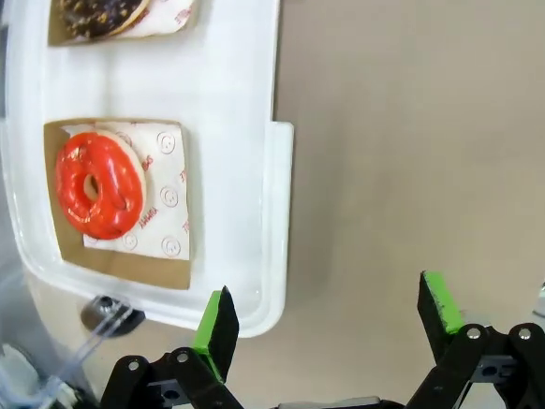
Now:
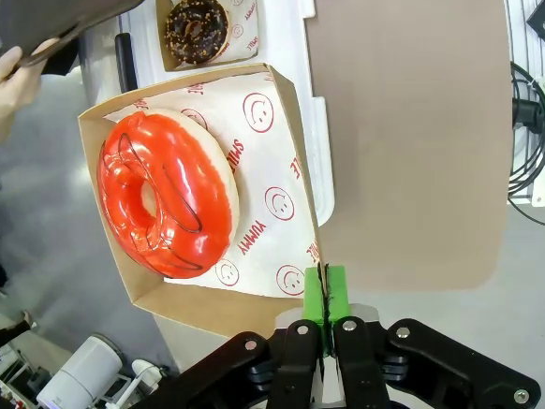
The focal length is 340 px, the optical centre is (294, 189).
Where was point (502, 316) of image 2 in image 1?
hidden
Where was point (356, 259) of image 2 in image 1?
[306, 372]
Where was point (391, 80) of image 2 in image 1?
[413, 112]
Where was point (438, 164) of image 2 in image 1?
[458, 255]
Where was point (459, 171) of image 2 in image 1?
[484, 268]
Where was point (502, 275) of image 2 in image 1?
hidden
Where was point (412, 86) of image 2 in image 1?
[444, 127]
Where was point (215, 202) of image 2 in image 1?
moved
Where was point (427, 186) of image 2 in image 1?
hidden
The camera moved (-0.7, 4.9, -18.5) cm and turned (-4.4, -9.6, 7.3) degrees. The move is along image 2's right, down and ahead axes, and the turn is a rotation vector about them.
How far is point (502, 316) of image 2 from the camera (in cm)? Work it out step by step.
Same point in image 1: hidden, so can't triangulate
Depth by eye ≈ 118.8 cm
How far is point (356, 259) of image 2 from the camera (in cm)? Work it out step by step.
Same point in image 1: (306, 372)
Lens distortion: too large to triangulate
Depth by eye ≈ 49.9 cm
